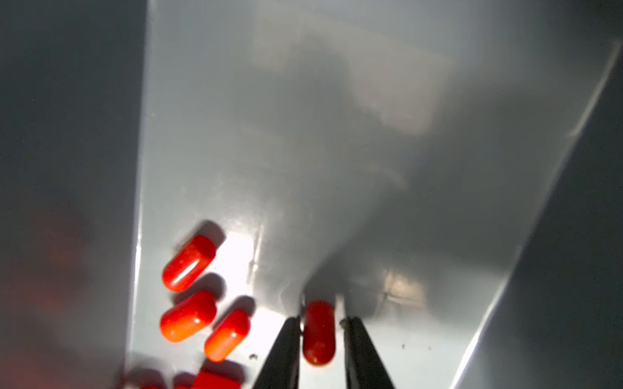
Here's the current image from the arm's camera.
The point at 244,44 and the point at 454,110: distance?
a: 6.3 cm
b: 12.5 cm
Answer: a
Is the camera more than 10 cm away from the point at 454,110?
a: Yes
b: No
Answer: b
how far is the point at 204,22 from the point at 519,313 in real life
a: 35.0 cm
b: 12.9 cm
c: 21.3 cm
Answer: b
